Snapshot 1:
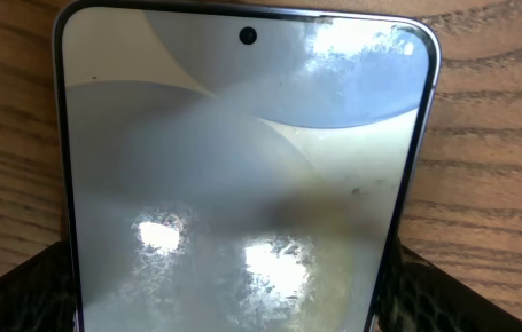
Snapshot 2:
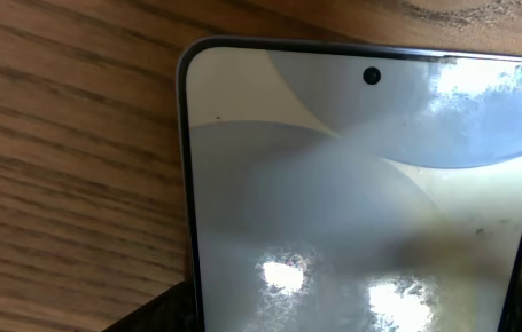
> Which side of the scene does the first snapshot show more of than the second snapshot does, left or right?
right
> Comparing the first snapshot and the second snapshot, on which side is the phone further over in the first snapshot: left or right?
left
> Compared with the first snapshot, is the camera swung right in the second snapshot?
no
